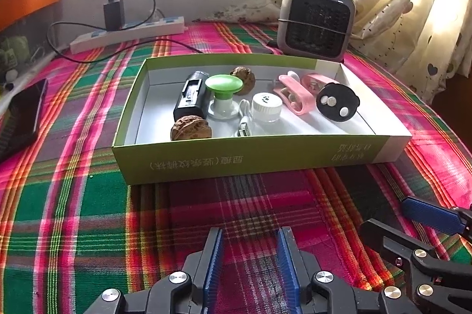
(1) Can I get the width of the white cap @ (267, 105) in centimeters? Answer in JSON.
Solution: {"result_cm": 2.6}
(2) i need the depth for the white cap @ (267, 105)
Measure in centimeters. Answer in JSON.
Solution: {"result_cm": 18.9}
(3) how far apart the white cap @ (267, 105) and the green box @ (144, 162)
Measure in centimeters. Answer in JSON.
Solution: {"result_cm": 11.3}
